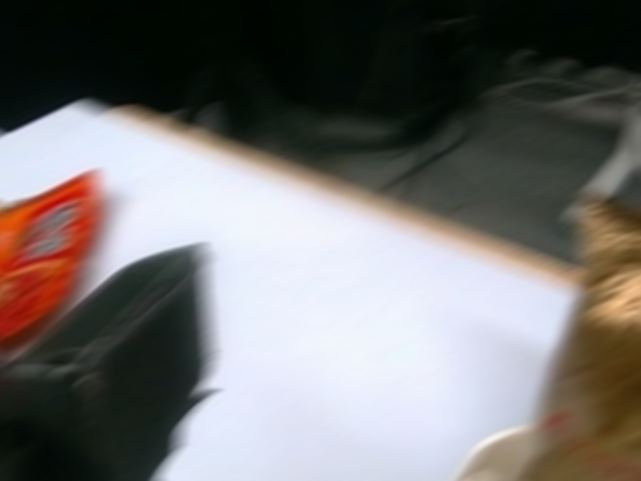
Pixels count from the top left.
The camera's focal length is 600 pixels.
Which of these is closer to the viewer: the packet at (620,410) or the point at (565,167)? packet at (620,410)
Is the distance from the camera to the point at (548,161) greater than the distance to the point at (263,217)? Yes.
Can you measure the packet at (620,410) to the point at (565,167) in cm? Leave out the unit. 159.4
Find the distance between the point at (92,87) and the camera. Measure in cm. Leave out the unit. 149.0
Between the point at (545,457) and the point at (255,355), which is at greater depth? point at (255,355)
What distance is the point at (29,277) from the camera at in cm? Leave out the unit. 45.2
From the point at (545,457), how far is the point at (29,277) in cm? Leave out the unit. 37.9
